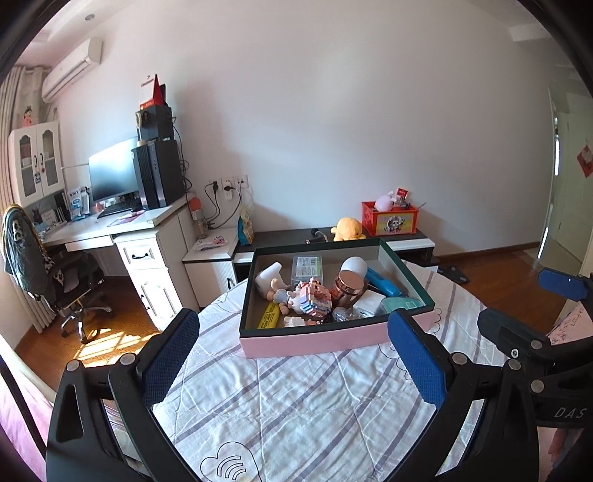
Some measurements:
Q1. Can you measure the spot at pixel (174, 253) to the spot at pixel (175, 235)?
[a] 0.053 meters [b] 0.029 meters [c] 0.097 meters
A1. [c]

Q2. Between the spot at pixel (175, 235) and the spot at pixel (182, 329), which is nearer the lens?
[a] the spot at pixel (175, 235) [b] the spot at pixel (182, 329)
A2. [b]

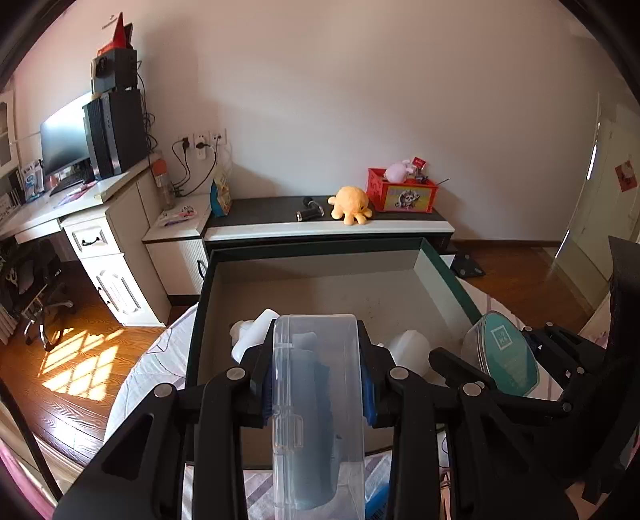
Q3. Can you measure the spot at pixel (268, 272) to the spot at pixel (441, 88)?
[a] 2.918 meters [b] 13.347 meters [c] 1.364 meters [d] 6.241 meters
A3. [c]

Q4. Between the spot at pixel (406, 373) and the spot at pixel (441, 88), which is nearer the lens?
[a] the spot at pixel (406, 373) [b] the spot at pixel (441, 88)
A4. [a]

